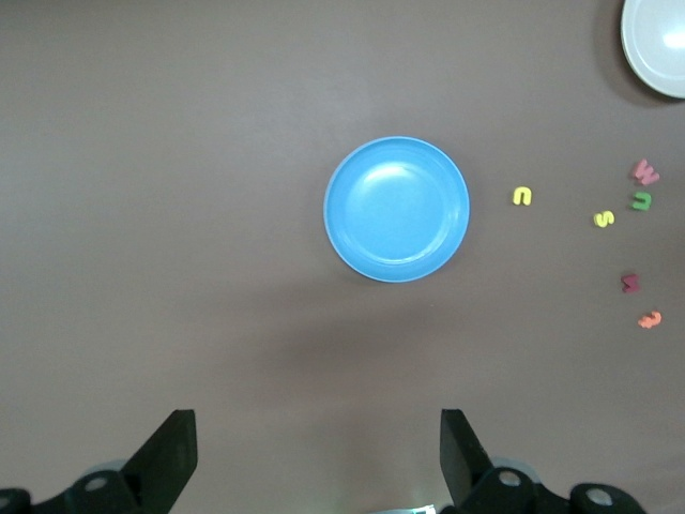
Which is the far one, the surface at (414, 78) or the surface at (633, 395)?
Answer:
The more distant is the surface at (633, 395).
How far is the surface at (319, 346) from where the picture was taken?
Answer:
Estimated at 0.625 meters.
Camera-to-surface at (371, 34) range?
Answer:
It's roughly 0.545 meters from the lens.
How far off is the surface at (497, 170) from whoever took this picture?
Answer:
I'd estimate 0.581 meters.
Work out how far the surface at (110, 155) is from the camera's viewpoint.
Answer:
About 0.570 meters.
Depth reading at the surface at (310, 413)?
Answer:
About 0.646 meters from the camera.
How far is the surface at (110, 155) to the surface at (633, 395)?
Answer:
Roughly 0.860 meters.
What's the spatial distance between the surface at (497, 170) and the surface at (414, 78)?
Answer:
Around 0.170 meters, point to point.
